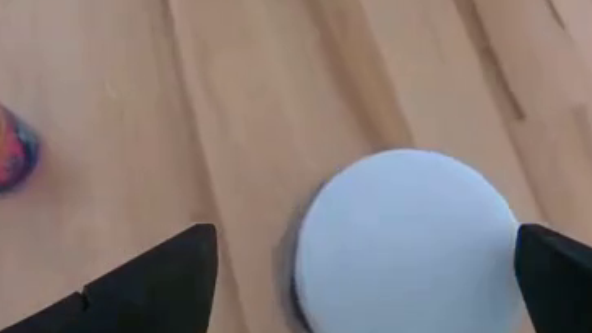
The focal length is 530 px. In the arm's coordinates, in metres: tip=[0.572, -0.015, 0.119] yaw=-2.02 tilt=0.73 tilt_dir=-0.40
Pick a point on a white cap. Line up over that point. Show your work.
White cap: pixel (406, 263)
Where the gripper would land: (371, 248)
Offset right in the image: about 0.007 m
Offset up in the image: about -0.003 m
Image right, in the arm's axes = (cos(yaw), sin(yaw)) = (cos(-2.02), sin(-2.02)) = (-0.434, -0.901)
Image up, in the arm's axes = (-sin(yaw), cos(yaw)) = (0.901, -0.434)
Move = offset right * image right + offset up * image up = 0.007 * (-0.434, -0.901) + (-0.003) * (0.901, -0.434) = (-0.006, -0.005) m
Goal = tip + move = (0.572, -0.015) + (-0.006, -0.005) = (0.566, -0.020) m
Distance to move = sqrt((-0.006)^2 + (-0.005)^2) = 0.008 m
Lined up before the move (within 0.02 m)? 0.008 < 0.02, so yes
